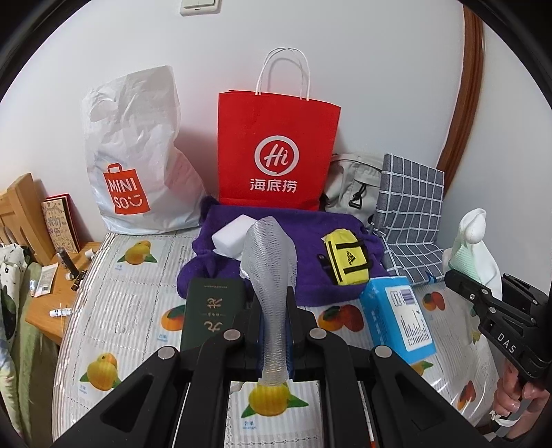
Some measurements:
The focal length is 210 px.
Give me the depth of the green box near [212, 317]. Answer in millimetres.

Roughly 236 mm.

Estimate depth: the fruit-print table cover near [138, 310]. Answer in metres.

Depth: 0.279 m.

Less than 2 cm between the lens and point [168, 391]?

No

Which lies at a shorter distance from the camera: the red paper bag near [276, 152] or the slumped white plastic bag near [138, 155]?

It's the slumped white plastic bag.

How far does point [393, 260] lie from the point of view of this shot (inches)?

Close to 15.5 in.

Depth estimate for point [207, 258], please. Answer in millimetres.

The camera is 330 mm from point [207, 258].

